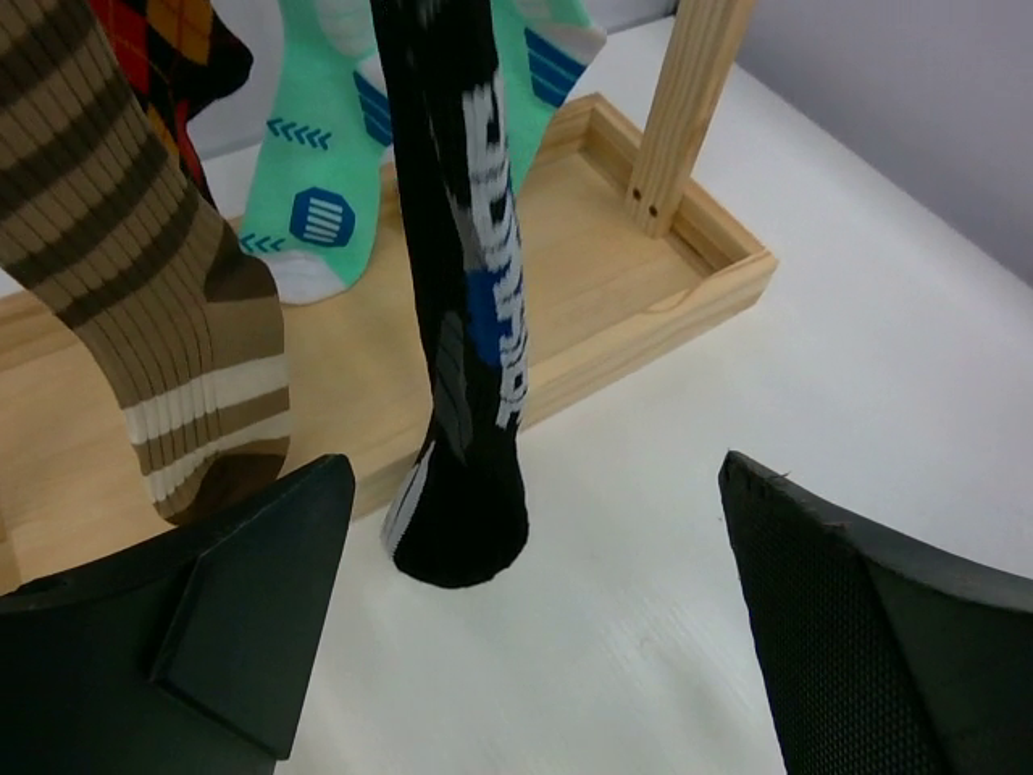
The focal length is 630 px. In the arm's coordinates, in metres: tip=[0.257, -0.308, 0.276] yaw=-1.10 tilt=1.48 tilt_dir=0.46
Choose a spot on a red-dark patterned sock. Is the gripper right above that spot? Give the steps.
Red-dark patterned sock: pixel (181, 60)
Spot straight below the gripper: (492, 674)
Offset right in the picture ~ -0.186 m
Offset up in the picture ~ 0.269 m
Picture right, in the arm's axes = (cos(yaw), sin(yaw)) = (cos(-1.10), sin(-1.10)) = (0.454, -0.891)
Picture up, in the arm's axes = (-sin(yaw), cos(yaw)) = (0.891, 0.454)
Move = offset right * picture right + offset up * picture up = -0.186 * (0.454, -0.891) + 0.269 * (0.891, 0.454) = (0.155, 0.288) m
Target = tip + move = (0.257, -0.308) + (0.155, 0.288) = (0.412, -0.020) m
Distance to move = sqrt(0.155**2 + 0.288**2) = 0.327 m
Lined up (within 0.02 m)? 0.327 >= 0.02, so no
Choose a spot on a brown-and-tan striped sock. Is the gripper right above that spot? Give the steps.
Brown-and-tan striped sock: pixel (117, 242)
Spot straight below the gripper: (492, 674)
Offset right in the picture ~ -0.142 m
Offset up in the picture ~ 0.094 m
Picture right, in the arm's axes = (cos(yaw), sin(yaw)) = (cos(-1.10), sin(-1.10)) = (0.454, -0.891)
Picture up, in the arm's axes = (-sin(yaw), cos(yaw)) = (0.891, 0.454)
Move = offset right * picture right + offset up * picture up = -0.142 * (0.454, -0.891) + 0.094 * (0.891, 0.454) = (0.019, 0.169) m
Target = tip + move = (0.257, -0.308) + (0.019, 0.169) = (0.276, -0.139) m
Distance to move = sqrt(0.019**2 + 0.169**2) = 0.170 m
Lined up (within 0.02 m)? 0.170 >= 0.02, so no
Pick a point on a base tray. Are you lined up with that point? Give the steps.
Base tray: pixel (618, 297)
Spot straight below the gripper: (492, 674)
Offset right in the picture ~ 0.090 m
Offset up in the picture ~ 0.278 m
Picture right, in the arm's axes = (cos(yaw), sin(yaw)) = (cos(-1.10), sin(-1.10)) = (0.454, -0.891)
Picture up, in the arm's axes = (-sin(yaw), cos(yaw)) = (0.891, 0.454)
Move = offset right * picture right + offset up * picture up = 0.090 * (0.454, -0.891) + 0.278 * (0.891, 0.454) = (0.289, 0.046) m
Target = tip + move = (0.257, -0.308) + (0.289, 0.046) = (0.546, -0.262) m
Distance to move = sqrt(0.289**2 + 0.046**2) = 0.293 m
Lined up (within 0.02 m)? 0.293 >= 0.02, so no
